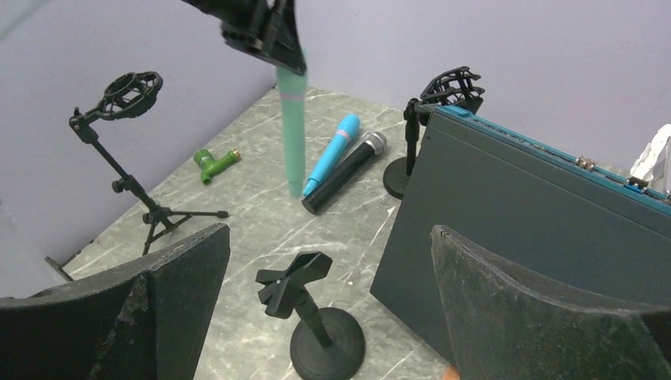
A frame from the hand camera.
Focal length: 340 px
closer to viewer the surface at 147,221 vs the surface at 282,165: the surface at 147,221
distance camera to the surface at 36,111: 58.8 centimeters
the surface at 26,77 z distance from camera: 56.4 centimeters
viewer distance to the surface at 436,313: 43.5 centimeters
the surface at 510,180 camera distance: 33.3 centimeters
